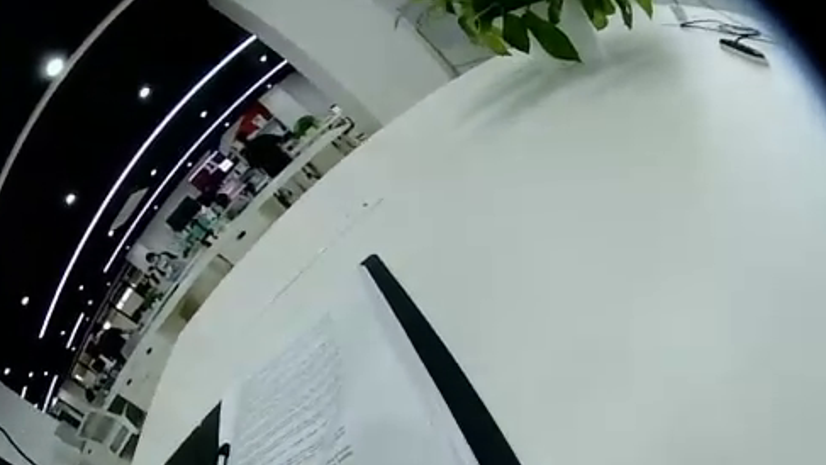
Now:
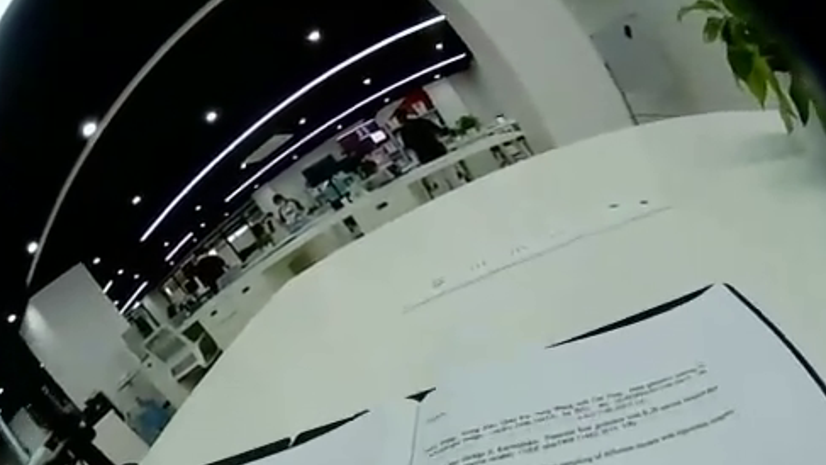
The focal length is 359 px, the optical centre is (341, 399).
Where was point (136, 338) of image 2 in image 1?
[69, 431]
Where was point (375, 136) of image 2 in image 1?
[223, 166]
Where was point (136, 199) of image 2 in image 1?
[25, 299]
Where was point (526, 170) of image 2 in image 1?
[325, 185]
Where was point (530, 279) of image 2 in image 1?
[293, 293]
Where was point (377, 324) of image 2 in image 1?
[229, 349]
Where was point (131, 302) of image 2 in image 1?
[49, 400]
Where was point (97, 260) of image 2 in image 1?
[7, 370]
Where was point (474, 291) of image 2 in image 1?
[270, 310]
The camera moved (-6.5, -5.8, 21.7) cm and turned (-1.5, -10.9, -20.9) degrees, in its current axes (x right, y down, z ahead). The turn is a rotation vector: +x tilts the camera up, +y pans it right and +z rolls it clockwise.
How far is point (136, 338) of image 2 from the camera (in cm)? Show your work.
In image 1: (69, 431)
Lens distortion: too large to triangulate
Depth ≈ 338.7 cm
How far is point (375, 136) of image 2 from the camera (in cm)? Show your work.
In image 1: (223, 166)
Lens distortion: too large to triangulate
Depth ≈ 386.2 cm
